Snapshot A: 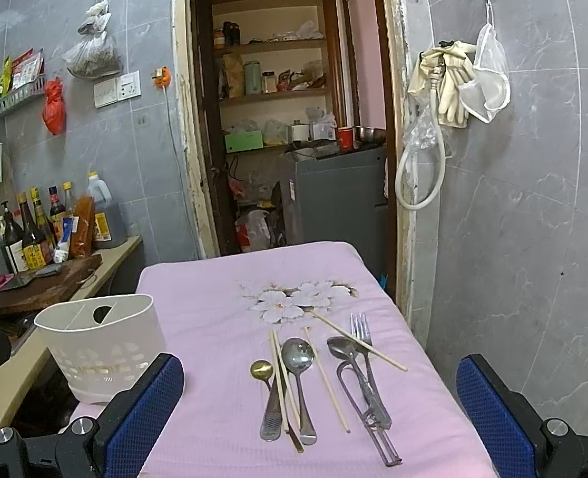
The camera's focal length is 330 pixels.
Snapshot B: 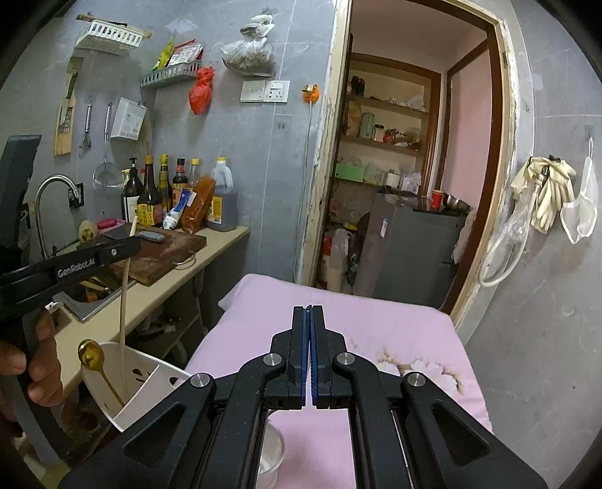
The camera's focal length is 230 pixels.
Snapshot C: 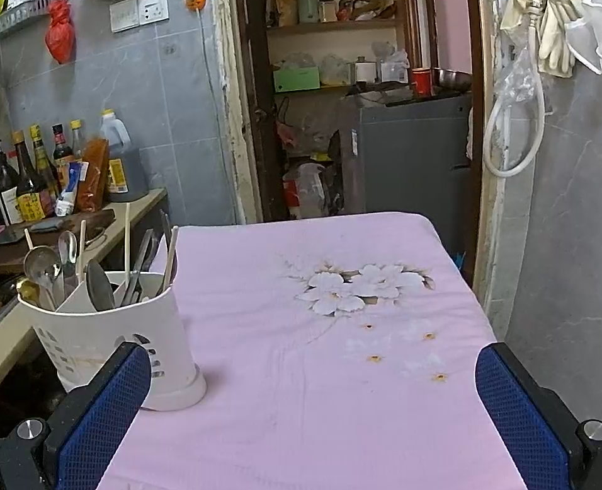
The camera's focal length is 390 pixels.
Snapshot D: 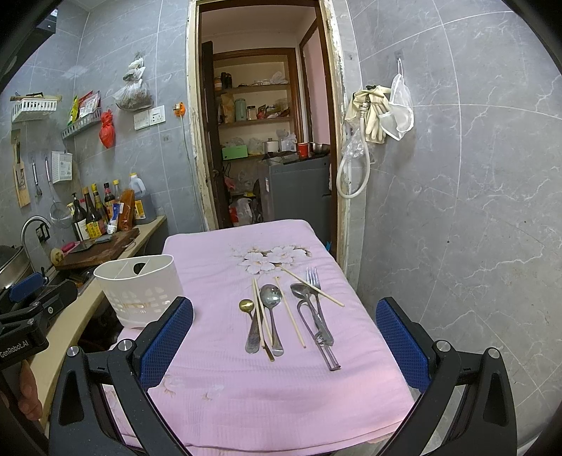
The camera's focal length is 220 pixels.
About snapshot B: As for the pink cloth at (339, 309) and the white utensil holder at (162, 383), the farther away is the pink cloth.
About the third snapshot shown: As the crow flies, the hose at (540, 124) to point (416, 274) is 617 millimetres.
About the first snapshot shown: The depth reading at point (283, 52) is 2071 millimetres.
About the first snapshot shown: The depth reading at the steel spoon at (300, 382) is 358 millimetres.
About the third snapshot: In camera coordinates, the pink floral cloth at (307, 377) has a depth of 375 millimetres.
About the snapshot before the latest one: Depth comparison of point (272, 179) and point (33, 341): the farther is point (272, 179).
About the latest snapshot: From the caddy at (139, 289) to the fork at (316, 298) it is 319 millimetres.
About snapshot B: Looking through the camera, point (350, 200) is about 1936 millimetres away.
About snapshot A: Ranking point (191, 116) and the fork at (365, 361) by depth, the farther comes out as point (191, 116).
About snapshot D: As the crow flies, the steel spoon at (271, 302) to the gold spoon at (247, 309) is 48 millimetres.
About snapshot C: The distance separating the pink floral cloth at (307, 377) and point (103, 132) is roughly 858 millimetres.
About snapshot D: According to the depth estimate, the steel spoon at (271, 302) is 385 millimetres from the camera.
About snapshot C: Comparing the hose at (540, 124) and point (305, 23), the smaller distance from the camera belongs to the hose at (540, 124).
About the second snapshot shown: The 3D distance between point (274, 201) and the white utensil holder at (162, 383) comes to 698 millimetres.
